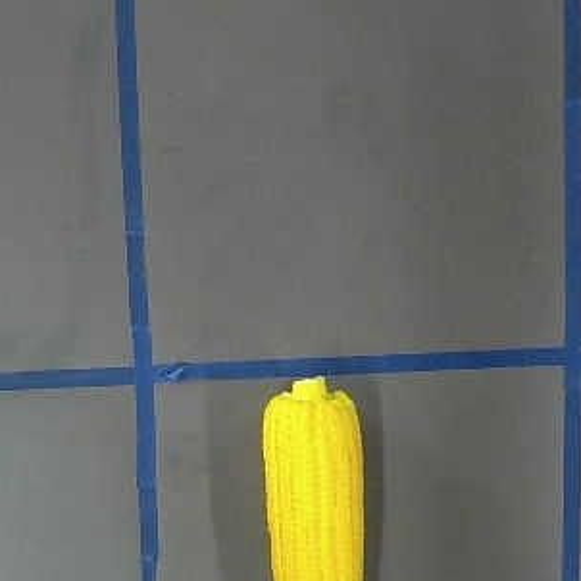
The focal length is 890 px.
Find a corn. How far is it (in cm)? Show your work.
Location: (316, 547)
Edges: (271, 553), (367, 548)
Span in the image = sqrt((367 - 271)^2 + (553 - 548)^2) = 96 px
Real span: about 5.0 cm
Depth = focal length * real span / span in the image = 890 * 5.0 / 96 = 46.4 cm
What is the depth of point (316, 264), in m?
0.480
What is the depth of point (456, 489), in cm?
49.6
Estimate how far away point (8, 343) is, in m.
0.480
